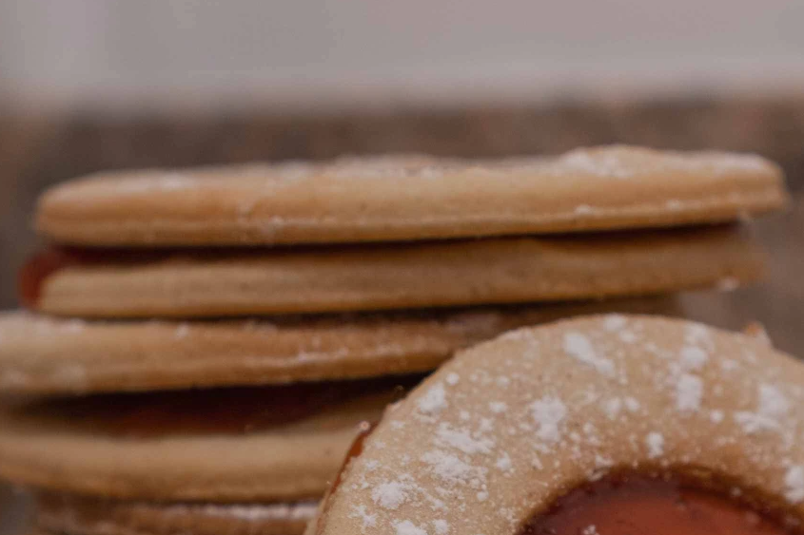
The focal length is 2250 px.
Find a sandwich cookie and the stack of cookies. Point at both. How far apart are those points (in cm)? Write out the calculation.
Sandwich cookie: at (405, 198), depth ≈ 20.0 cm
Stack of cookies: at (212, 520), depth ≈ 21.4 cm
Difference across the image ≈ 3.3 cm
Depth difference = 21.4 − 20.0 = 1.4 cm
Total distance = √(difference across the image² + depth difference²) = √(3.3² + 1.4²) = 3.6 cm
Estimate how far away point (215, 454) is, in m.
0.211
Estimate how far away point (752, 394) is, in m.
0.205
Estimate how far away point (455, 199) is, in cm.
20.0
